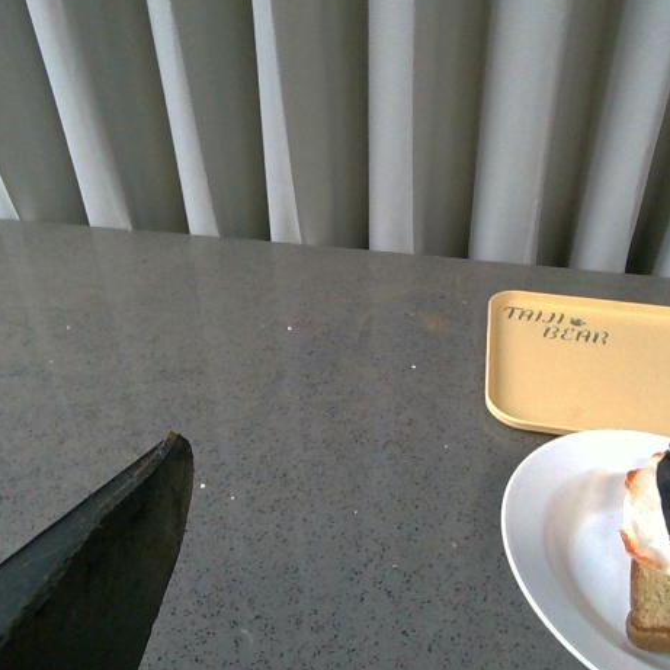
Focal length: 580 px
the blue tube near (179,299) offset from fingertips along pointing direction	Blue tube not found
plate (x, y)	(558,535)
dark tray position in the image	Not found
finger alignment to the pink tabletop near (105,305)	Not in the image
